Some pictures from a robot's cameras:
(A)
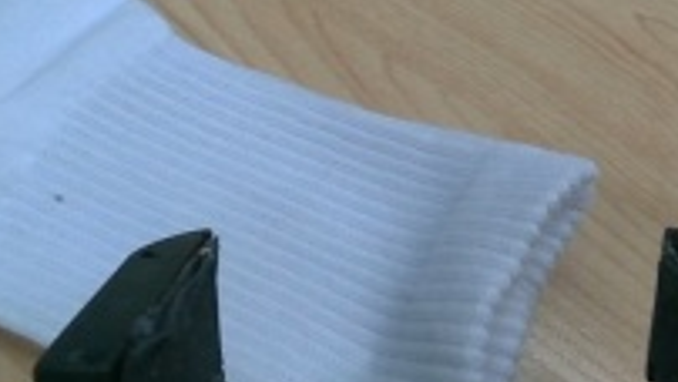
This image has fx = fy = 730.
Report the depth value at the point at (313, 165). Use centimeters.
14.8 centimeters.
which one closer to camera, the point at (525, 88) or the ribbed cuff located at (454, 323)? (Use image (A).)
The ribbed cuff located at (454, 323).
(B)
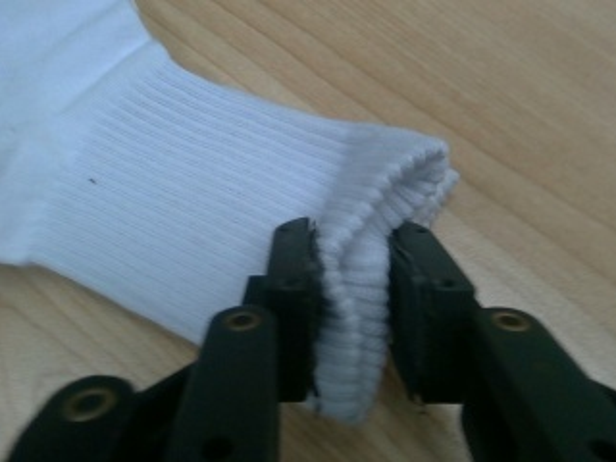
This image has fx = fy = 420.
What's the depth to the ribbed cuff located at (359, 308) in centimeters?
8.8 centimeters.
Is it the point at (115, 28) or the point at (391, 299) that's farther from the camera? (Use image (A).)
The point at (115, 28).
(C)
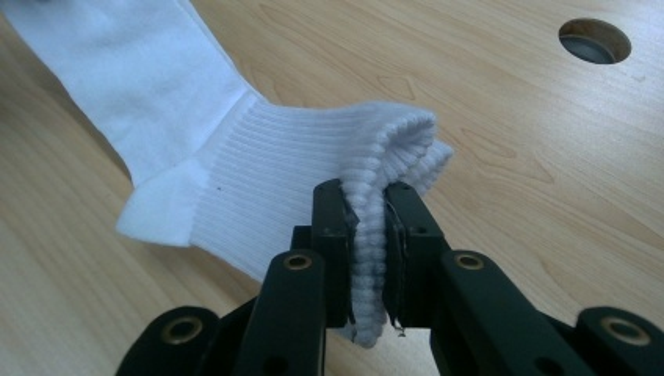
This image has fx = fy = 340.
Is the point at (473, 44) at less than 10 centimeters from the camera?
Nope.
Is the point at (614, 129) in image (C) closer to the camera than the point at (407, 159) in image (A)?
Nope.
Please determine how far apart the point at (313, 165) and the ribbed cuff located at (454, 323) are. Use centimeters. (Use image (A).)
4.7 centimeters.
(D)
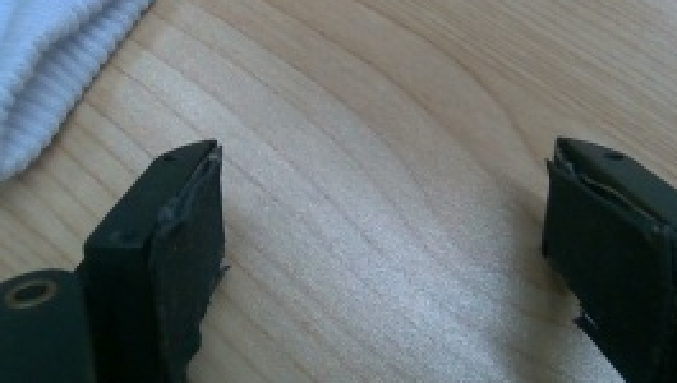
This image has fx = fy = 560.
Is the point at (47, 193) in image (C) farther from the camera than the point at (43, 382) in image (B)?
Yep.
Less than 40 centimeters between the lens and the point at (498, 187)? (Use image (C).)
Yep.
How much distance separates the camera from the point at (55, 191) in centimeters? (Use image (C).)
21.0 centimeters.
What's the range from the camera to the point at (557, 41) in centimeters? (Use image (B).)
13.6 centimeters.
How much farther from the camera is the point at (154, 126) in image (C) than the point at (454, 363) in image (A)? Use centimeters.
7.6 centimeters.
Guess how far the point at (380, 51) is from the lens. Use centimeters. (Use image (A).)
17.6 centimeters.
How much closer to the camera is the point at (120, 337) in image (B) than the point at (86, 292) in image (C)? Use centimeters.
6.3 centimeters.
